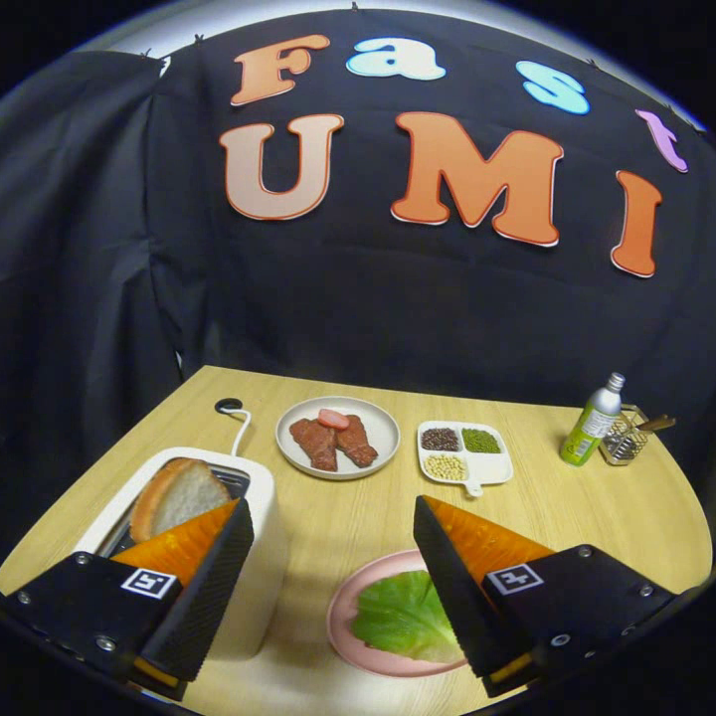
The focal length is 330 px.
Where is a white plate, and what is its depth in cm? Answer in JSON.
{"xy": [288, 443], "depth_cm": 51.0}
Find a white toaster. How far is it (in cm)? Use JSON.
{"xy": [263, 587], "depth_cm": 21.6}
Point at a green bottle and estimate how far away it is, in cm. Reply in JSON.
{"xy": [592, 424], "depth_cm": 41.4}
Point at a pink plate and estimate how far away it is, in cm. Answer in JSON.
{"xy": [340, 606], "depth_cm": 24.8}
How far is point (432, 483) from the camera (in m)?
0.447
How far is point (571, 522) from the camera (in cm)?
34.0
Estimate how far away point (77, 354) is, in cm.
65.0
